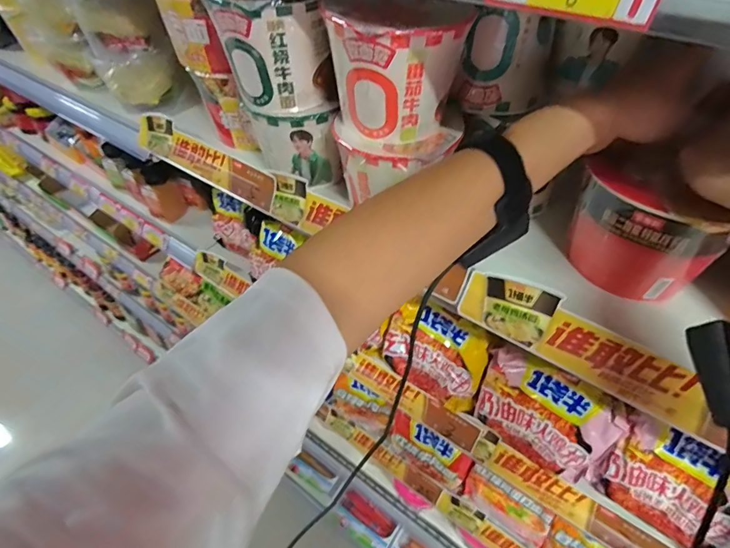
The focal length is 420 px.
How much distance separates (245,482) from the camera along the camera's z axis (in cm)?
23.5

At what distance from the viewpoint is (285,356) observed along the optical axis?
23.6 cm

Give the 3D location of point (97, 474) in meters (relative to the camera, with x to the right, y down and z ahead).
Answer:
(-0.120, 0.090, 0.188)

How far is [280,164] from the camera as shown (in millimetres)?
505

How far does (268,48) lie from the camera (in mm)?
392

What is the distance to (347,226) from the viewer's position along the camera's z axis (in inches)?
10.74

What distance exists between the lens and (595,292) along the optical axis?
1.350ft

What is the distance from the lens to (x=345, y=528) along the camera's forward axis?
1.242m

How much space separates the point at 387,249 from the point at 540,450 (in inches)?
15.80

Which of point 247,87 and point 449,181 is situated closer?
point 449,181

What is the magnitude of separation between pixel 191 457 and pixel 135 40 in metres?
0.719

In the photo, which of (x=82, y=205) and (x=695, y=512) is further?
(x=82, y=205)

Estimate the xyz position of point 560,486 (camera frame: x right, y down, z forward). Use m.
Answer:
(0.251, 0.272, 0.539)

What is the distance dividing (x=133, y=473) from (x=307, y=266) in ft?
0.460

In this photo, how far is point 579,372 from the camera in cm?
38.4

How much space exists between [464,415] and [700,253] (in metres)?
0.347

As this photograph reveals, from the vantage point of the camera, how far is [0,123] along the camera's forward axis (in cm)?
127.2

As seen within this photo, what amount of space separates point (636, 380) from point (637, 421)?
0.561ft

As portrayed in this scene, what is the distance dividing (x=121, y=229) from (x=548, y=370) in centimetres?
124.7

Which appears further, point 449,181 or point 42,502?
point 449,181

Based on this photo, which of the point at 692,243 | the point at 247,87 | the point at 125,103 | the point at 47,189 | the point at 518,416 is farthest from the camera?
the point at 47,189

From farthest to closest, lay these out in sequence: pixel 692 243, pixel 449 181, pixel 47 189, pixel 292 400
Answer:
pixel 47 189 > pixel 692 243 > pixel 449 181 > pixel 292 400

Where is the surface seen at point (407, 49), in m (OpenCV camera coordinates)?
(0.034, -0.176, 0.331)
